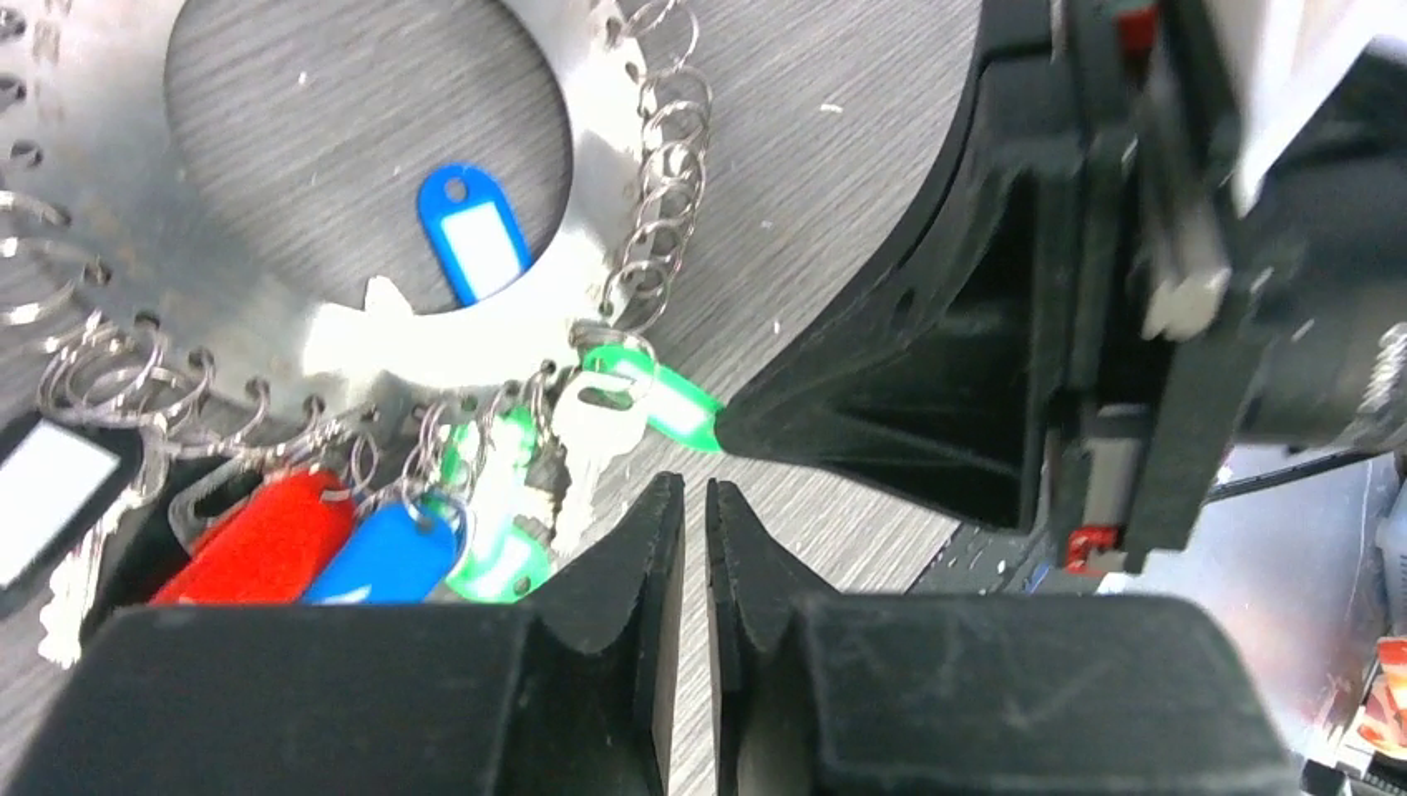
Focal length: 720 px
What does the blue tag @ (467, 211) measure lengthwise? 3.2cm
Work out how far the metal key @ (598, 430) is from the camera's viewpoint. 19.3cm
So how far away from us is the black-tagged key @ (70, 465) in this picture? 13.8cm
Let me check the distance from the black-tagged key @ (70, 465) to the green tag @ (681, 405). 13.1cm
